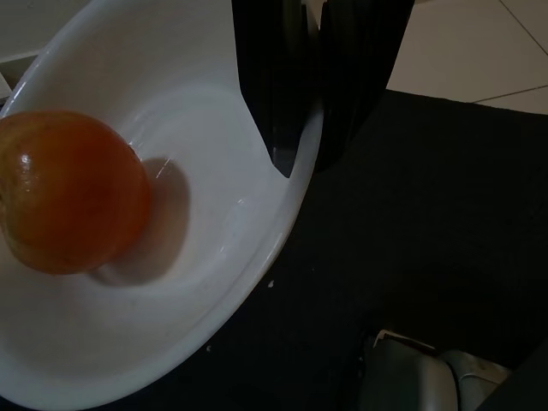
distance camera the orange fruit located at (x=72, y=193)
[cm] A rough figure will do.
12 cm
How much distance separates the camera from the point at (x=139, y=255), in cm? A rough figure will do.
15 cm
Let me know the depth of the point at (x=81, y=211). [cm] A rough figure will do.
12 cm
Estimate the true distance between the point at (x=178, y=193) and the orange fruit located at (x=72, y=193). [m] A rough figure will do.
0.04 m
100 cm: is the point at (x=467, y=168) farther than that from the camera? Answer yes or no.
No
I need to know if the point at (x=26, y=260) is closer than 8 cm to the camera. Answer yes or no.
No
